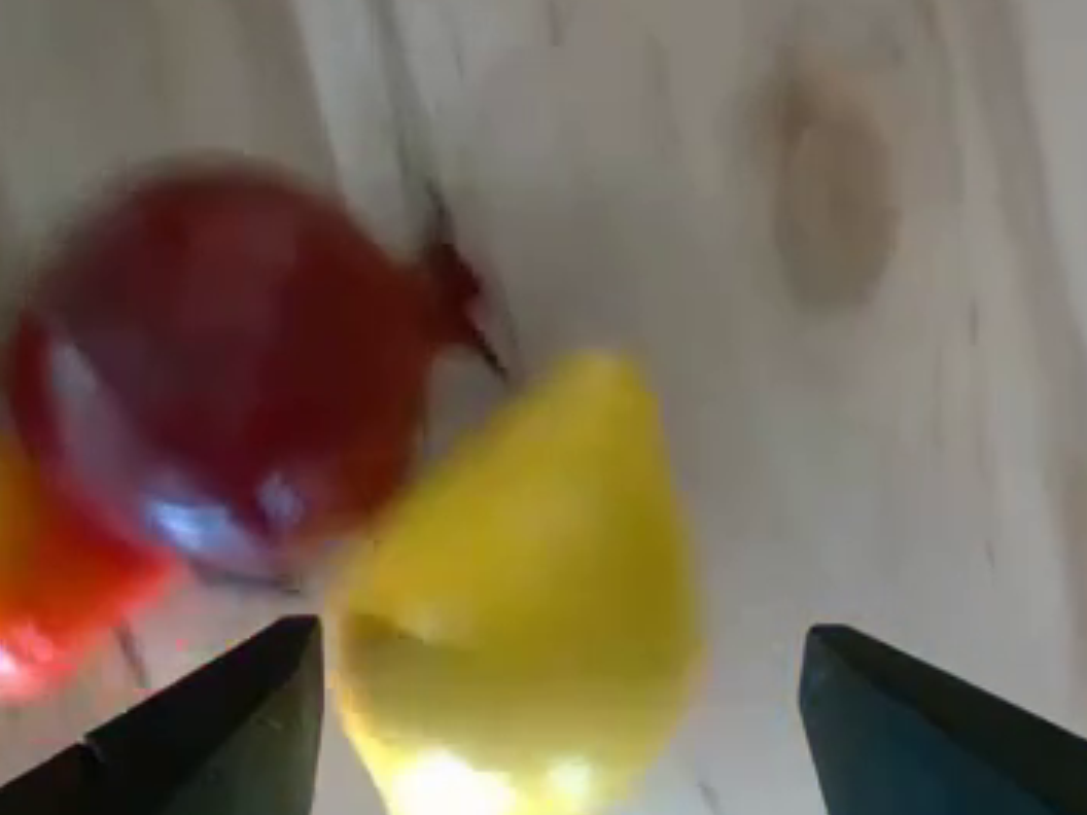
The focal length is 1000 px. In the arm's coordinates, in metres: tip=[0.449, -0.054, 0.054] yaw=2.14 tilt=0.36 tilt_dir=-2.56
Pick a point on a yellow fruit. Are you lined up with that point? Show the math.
Yellow fruit: pixel (511, 643)
Going straight down, the gripper lands at: (571, 685)
Offset right in the picture ≈ -0.006 m
Offset up in the picture ≈ 0.005 m
Picture right, in the arm's axes = (cos(yaw), sin(yaw)) = (cos(2.14), sin(2.14)) = (-0.539, 0.842)
Picture up, in the arm's axes = (-sin(yaw), cos(yaw)) = (-0.842, -0.539)
Move = offset right × picture right + offset up × picture up = -0.006 × (-0.539, 0.842) + 0.005 × (-0.842, -0.539) = (-0.001, -0.008) m
New position = tip + move = (0.449, -0.054) + (-0.001, -0.008) = (0.448, -0.062) m
Length of the move = √((-0.001)² + (-0.008)²) = 0.008 m
Lined up (within 0.02 m)? 0.008 < 0.02, so yes
